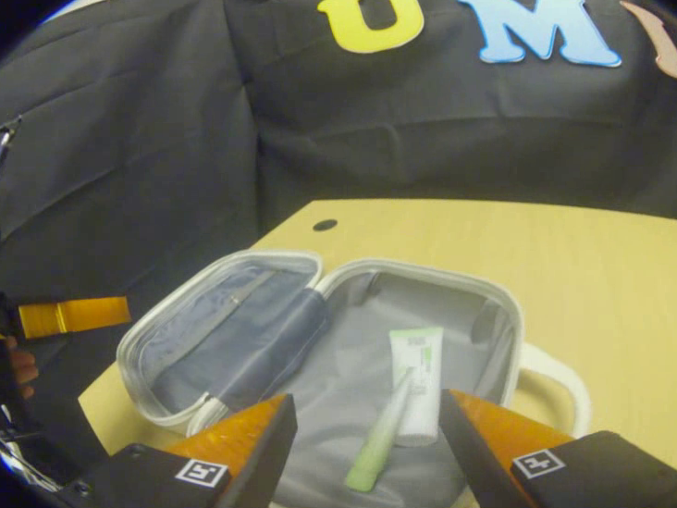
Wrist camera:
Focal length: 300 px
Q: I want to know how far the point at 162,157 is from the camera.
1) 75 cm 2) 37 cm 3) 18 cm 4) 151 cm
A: 1)
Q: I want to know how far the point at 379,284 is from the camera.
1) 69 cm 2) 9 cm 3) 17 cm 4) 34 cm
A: 4)
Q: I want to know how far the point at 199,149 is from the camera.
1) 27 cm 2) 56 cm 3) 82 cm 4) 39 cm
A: 3)
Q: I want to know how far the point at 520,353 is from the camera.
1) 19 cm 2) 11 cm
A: 1)
